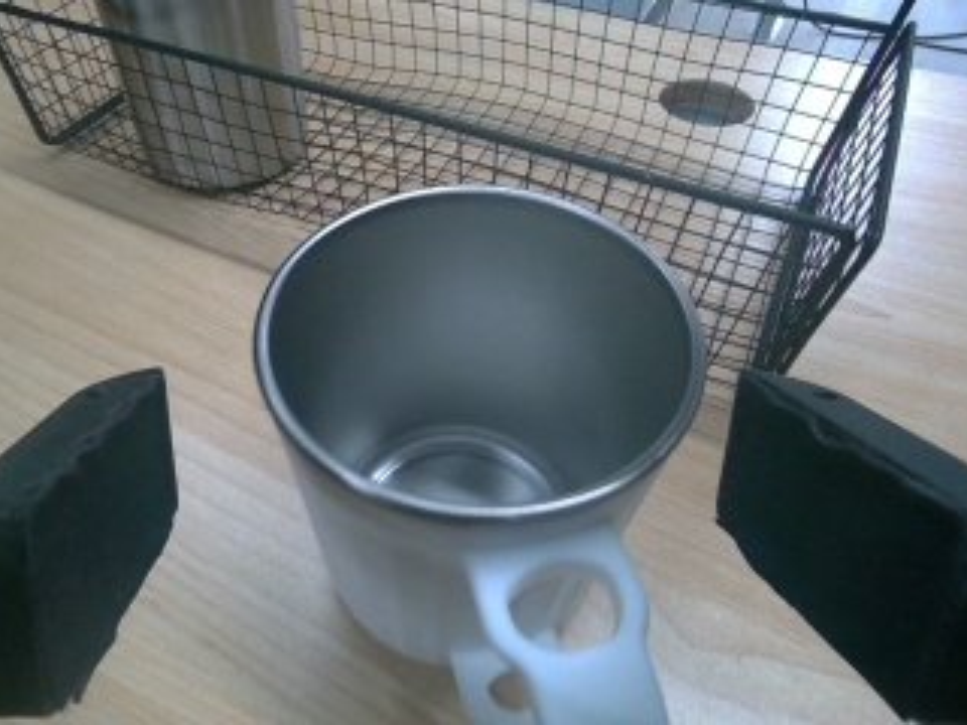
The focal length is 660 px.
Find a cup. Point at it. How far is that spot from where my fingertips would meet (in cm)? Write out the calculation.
Where the fingertips would meet: pixel (440, 400), depth ≈ 11.2 cm
Cup: pixel (481, 342), depth ≈ 19.0 cm
Ahead = object depth − fingertip depth = 19.0 − 11.2 = 7.8 cm
Right of the fingertips ≈ 1.8 cm
Down from the fingertips ≈ -1.2 cm
Straight-line distance = √(ahead² + right² + down²) = √(7.8² + 1.8² + (-1.2)²) = 8.1 cm
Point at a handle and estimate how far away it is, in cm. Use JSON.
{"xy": [590, 687], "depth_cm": 9.8}
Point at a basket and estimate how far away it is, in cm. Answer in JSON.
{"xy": [702, 119], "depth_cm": 35.3}
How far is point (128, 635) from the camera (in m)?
0.193
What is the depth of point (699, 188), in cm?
18.2
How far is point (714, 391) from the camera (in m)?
0.239
